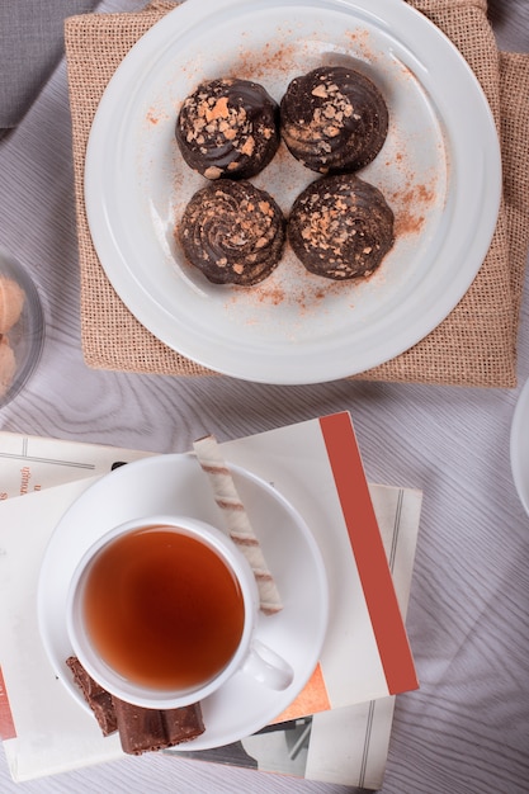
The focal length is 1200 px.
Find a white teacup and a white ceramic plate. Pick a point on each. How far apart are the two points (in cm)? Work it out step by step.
White teacup: pixel (169, 614), depth ≈ 58.2 cm
White ceramic plate: pixel (198, 502), depth ≈ 60.0 cm
Offset in the image plane ≈ 5.4 cm
Depth offset = 60.0 − 58.2 = 1.8 cm
Distance = √(offset in the image plane² + depth offset²) = √(5.4² + 1.8²) = 5.7 cm
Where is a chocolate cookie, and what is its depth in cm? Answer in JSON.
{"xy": [334, 119], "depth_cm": 59.1}
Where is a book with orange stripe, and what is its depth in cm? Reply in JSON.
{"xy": [346, 558], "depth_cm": 63.2}
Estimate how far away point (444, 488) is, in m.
0.66
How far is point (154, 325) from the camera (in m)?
0.63
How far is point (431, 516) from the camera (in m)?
0.66
